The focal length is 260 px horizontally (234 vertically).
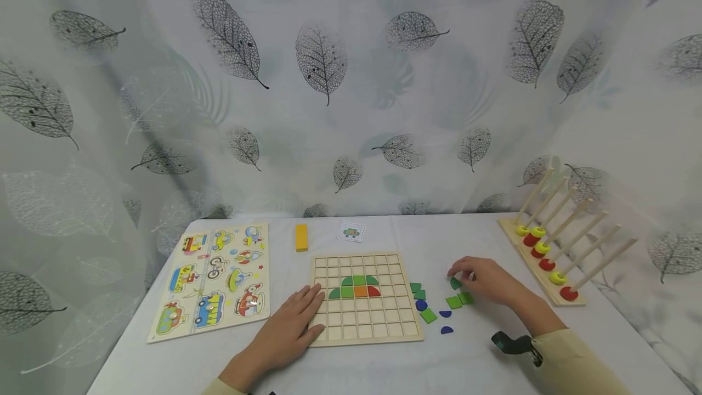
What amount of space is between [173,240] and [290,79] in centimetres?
56.4

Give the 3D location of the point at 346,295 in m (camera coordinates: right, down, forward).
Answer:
(-0.005, 0.236, 0.563)

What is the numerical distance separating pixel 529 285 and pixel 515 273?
0.036 m

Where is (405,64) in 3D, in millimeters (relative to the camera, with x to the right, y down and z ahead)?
(113, -296, 521)

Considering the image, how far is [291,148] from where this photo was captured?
622 mm

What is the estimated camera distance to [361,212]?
767 mm

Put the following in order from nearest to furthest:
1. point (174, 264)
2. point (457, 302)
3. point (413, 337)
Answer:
point (413, 337), point (457, 302), point (174, 264)

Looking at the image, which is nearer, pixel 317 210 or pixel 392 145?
pixel 392 145

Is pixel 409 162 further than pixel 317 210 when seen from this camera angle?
No

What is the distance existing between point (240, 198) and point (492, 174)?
0.709 m

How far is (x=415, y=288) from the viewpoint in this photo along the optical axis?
0.577 m

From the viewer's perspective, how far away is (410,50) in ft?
1.654

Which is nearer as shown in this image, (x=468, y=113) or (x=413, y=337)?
(x=413, y=337)

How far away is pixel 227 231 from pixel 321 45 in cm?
55.3

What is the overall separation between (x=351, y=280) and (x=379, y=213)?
258 mm

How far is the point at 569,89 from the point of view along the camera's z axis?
58.1cm

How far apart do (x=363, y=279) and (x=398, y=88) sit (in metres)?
0.472

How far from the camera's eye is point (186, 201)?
27.52 inches

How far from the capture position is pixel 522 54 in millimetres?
508

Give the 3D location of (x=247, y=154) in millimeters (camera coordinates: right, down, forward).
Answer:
(-253, -119, 650)

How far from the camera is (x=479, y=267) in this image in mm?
510

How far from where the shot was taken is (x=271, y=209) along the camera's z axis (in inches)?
29.72

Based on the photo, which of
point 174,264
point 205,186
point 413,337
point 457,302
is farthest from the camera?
point 205,186
